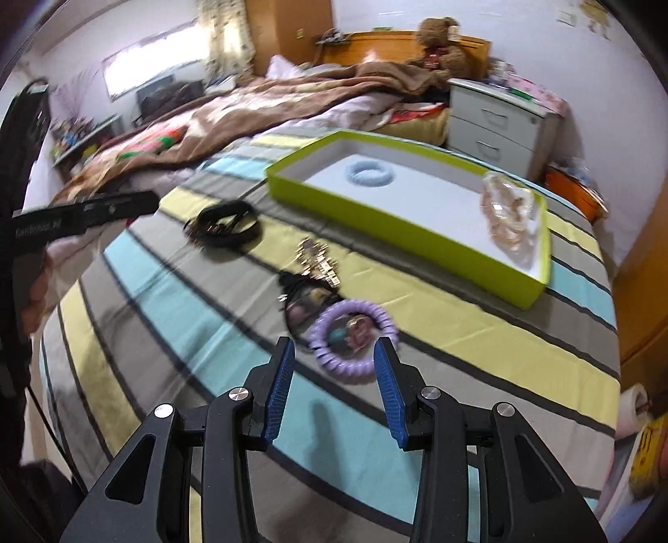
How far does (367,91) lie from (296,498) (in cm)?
101.2

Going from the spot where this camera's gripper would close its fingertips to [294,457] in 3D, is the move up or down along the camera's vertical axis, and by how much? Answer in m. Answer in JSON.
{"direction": "down", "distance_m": 0.060}

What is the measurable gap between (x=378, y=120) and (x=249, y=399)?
934 millimetres

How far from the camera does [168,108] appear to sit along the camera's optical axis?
1531mm

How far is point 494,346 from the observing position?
14.5 centimetres

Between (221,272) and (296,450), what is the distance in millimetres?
152

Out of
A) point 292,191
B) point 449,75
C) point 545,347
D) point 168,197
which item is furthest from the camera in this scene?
point 449,75

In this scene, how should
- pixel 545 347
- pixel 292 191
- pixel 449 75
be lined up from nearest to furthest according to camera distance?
pixel 545 347
pixel 292 191
pixel 449 75

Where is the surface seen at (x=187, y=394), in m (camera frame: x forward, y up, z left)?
(0.138, -0.075, 0.096)

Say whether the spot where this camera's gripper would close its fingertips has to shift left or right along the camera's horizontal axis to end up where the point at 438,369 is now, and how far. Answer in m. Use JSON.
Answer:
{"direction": "right", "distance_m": 0.064}

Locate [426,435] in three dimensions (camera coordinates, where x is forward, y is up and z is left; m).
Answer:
(0.063, -0.046, -0.028)

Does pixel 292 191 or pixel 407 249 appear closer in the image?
pixel 407 249

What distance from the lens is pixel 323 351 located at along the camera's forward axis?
147mm

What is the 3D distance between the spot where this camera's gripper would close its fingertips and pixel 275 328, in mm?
56

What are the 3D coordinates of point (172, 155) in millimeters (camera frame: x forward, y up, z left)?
(597, 377, 481)

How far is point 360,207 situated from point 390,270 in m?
0.055

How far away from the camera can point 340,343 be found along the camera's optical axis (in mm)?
152

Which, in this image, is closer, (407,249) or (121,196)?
(121,196)

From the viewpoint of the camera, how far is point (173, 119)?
47.61 inches

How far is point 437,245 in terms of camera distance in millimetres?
177

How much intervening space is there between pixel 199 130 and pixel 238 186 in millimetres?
698

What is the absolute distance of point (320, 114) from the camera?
0.677 meters

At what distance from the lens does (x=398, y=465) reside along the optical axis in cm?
10.9

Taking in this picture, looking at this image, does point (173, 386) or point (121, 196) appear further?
point (173, 386)

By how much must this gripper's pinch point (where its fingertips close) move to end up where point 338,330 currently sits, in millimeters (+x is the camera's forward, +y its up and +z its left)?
(26, 6, -3)

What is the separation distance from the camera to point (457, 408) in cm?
6.7

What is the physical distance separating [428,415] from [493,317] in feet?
0.407
